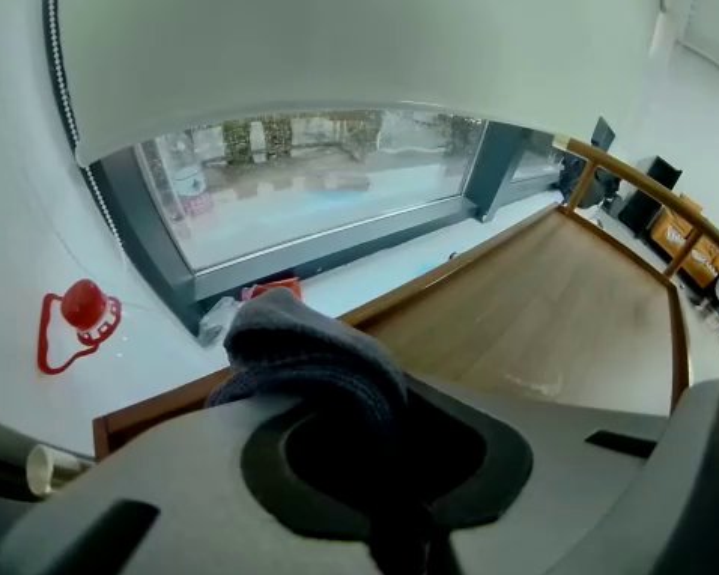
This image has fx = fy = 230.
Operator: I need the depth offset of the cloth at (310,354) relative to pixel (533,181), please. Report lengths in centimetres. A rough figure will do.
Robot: -84 centimeters
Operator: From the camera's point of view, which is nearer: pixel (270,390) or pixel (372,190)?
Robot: Pixel (270,390)
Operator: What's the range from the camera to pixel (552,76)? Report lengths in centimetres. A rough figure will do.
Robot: 30 centimeters
